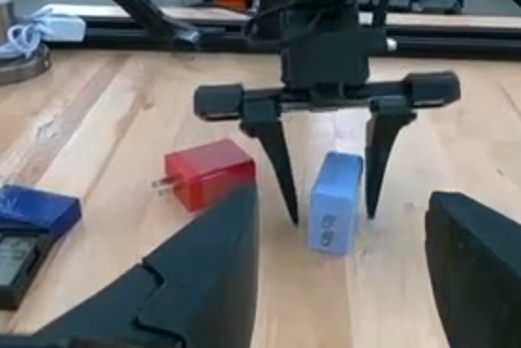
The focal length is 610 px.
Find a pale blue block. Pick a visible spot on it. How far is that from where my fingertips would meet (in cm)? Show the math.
Where the fingertips would meet: pixel (340, 211), depth ≈ 10.9 cm
Pale blue block: pixel (339, 179), depth ≈ 41.1 cm
Ahead = object depth - fingertip depth = 41.1 - 10.9 = 30.2 cm
Right of the fingertips ≈ 2.8 cm
Down from the fingertips ≈ 3.0 cm
Distance = √(ahead² + right² + down²) = √(30.2² + 2.8² + 3.0²) = 30.5 cm
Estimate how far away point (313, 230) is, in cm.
40.1
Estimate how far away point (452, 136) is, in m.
0.551
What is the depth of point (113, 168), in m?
0.491
